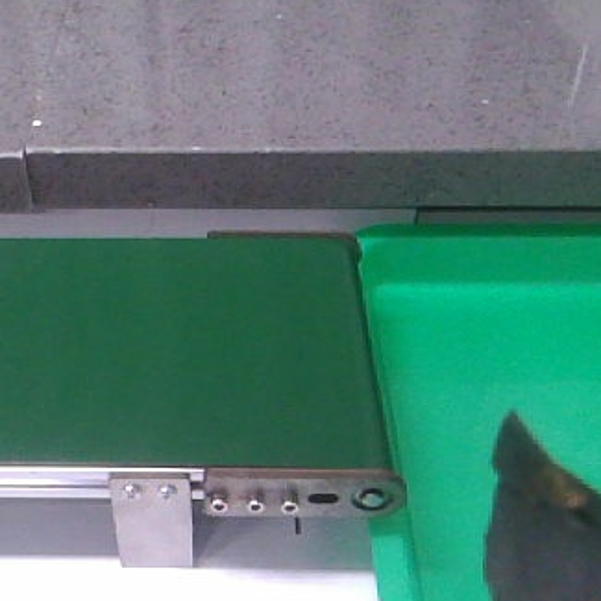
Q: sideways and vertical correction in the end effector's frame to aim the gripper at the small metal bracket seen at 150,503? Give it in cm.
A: 1.3 cm left, 15.1 cm down
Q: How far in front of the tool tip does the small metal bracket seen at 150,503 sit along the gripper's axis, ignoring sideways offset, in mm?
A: 227 mm
